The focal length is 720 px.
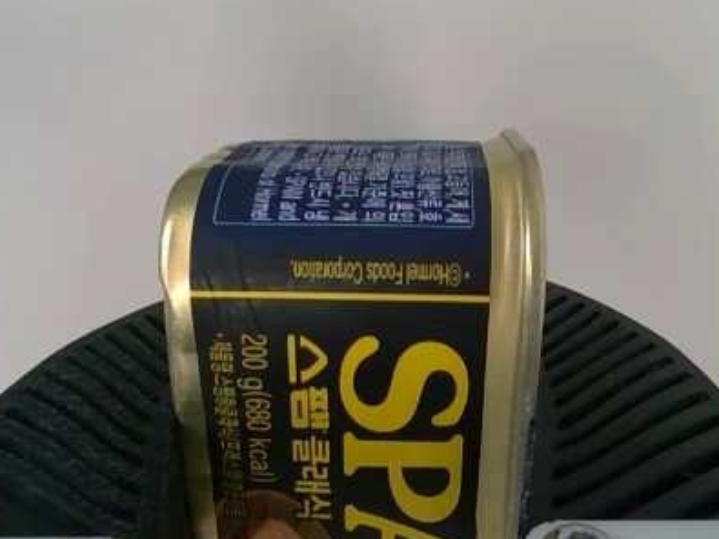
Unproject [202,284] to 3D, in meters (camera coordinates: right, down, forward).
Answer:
(-0.019, 0.002, 0.089)

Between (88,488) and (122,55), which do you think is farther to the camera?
(122,55)

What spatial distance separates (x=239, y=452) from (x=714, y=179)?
29.6cm

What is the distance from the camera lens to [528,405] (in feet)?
0.29

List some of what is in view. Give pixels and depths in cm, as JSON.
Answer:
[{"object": "can", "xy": [344, 427], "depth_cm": 9.1}]

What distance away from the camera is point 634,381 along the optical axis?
90 millimetres

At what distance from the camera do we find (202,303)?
8.9 cm

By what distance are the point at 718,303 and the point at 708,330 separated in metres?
0.01

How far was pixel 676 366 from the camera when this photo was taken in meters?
0.09

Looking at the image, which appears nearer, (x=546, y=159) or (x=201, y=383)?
(x=201, y=383)

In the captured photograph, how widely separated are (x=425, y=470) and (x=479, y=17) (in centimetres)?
31.5

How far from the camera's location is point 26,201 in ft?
1.07

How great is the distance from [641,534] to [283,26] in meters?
0.34

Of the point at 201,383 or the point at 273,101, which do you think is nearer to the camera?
the point at 201,383

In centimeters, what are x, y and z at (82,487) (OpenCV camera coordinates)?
(-3.0, 2.4, 8.0)

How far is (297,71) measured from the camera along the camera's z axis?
1.149 feet

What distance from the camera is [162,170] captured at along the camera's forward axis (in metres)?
0.33

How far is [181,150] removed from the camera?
1.095 ft
